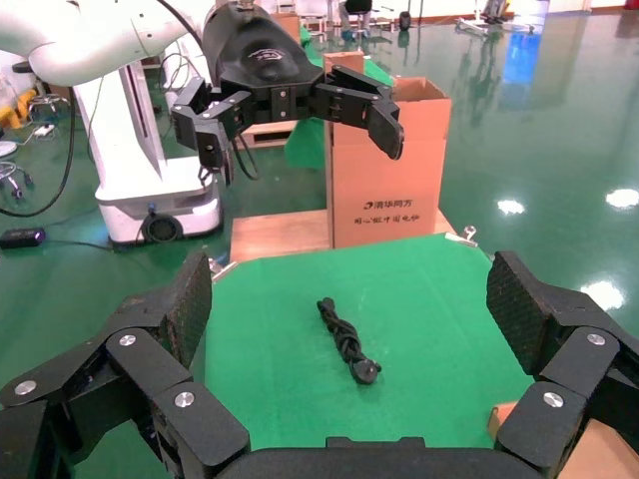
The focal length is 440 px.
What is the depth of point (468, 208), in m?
2.46
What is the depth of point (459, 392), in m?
0.64
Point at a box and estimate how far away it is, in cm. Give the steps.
Position in the image: (381, 189)
Edge pixels: (327, 164), (443, 159)
Size in pixels = sqrt((443 - 327)^2 + (164 - 159)^2) = 116 px
True size: about 41.0 cm
Depth = focal length * true size / size in pixels = 440 * 41.0 / 116 = 155.5 cm
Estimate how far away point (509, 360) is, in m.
0.68
